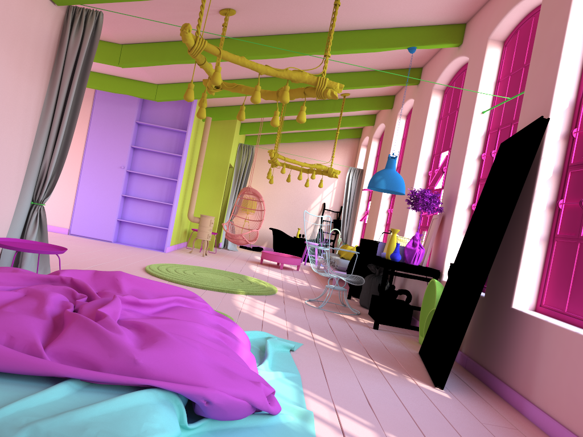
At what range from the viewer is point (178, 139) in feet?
32.0

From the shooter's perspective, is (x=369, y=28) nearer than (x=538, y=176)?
No

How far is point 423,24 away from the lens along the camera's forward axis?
6749 millimetres

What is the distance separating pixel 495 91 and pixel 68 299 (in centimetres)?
513

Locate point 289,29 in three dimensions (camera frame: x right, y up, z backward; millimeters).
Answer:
(-26, 2547, -6608)

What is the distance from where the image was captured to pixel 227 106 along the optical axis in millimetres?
10780

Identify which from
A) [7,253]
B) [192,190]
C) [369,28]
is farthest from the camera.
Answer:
[192,190]

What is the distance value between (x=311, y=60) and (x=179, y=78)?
2.25m

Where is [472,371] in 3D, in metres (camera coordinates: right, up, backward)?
(1.64, -1.34, -4.59)

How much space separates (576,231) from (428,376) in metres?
1.63

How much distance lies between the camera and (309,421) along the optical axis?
9.01 ft

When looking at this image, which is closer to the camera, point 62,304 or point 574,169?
point 62,304

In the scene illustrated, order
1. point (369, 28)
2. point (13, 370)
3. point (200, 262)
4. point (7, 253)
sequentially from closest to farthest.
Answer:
point (13, 370) → point (7, 253) → point (369, 28) → point (200, 262)

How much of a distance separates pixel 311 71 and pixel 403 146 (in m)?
2.66

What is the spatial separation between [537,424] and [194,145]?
850cm

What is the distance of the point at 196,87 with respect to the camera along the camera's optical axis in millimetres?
8738

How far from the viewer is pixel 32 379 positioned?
2.08m

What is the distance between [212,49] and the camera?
14.9 ft

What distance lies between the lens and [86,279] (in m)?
3.39

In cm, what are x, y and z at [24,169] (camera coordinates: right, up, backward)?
(-255, 53, -482)

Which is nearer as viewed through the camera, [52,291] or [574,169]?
[52,291]

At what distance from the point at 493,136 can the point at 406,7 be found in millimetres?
1919

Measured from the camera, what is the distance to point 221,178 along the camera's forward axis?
1175 centimetres
